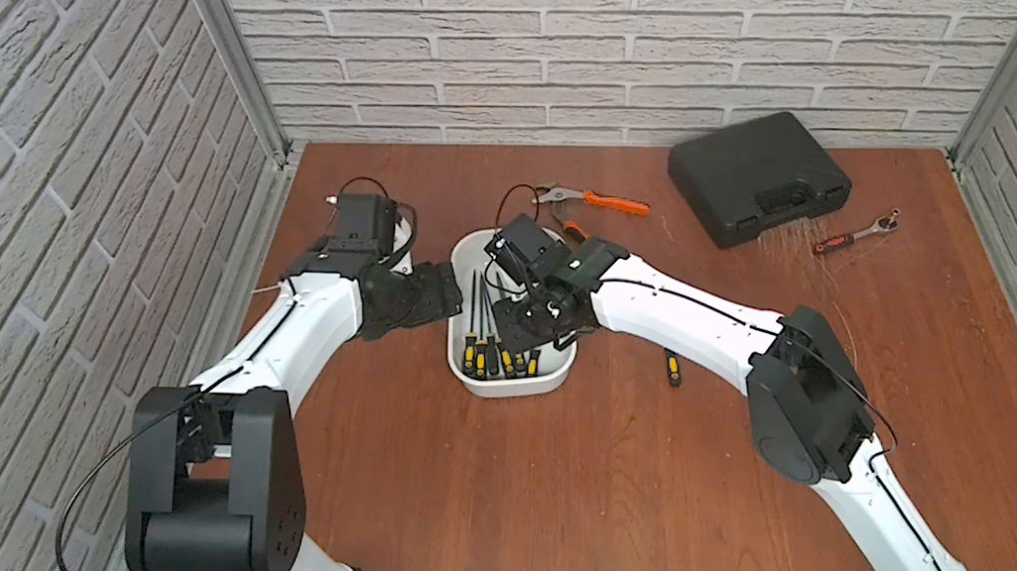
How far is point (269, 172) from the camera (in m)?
1.259
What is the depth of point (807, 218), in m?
1.134
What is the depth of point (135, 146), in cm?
87.9
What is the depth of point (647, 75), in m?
1.160
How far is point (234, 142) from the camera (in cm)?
114.2
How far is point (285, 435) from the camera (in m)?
0.469
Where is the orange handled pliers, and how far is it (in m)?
(557, 192), 1.161 m
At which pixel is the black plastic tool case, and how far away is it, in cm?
(742, 181), 113.2 cm
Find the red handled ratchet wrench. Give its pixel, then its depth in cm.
(890, 220), 111.3 cm
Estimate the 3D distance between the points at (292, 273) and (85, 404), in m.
0.363
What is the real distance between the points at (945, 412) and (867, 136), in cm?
50.8
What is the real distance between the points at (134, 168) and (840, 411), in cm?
83.8
